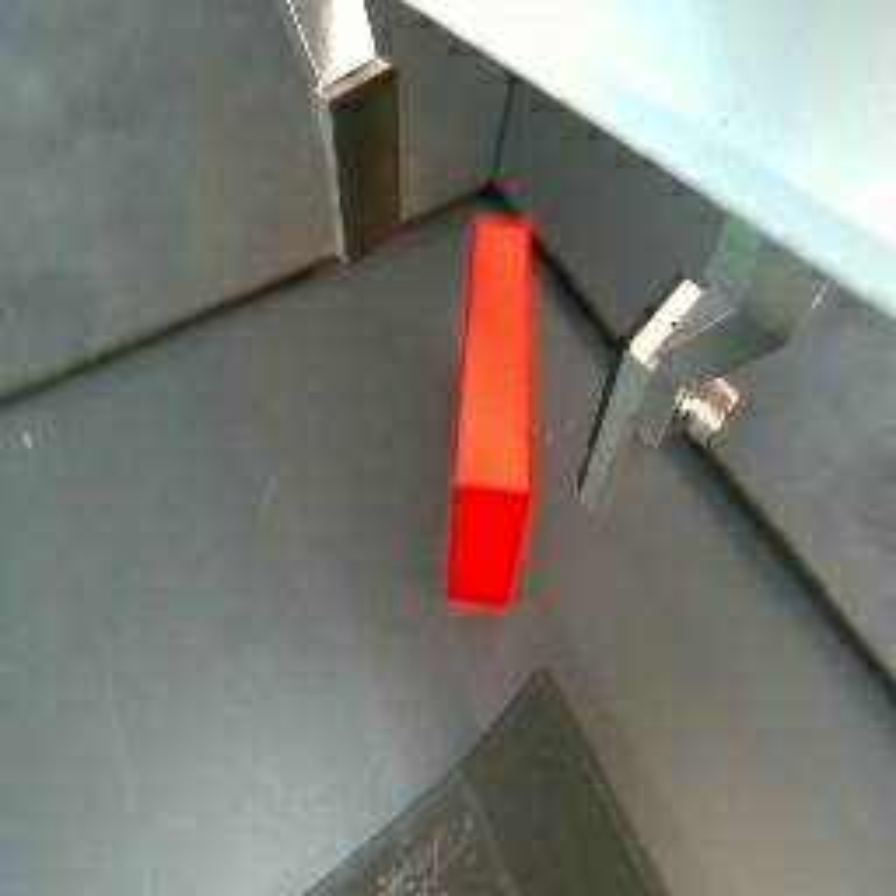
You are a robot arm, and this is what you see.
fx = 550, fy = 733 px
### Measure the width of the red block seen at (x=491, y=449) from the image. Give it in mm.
23

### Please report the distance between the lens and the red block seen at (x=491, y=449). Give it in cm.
17.4

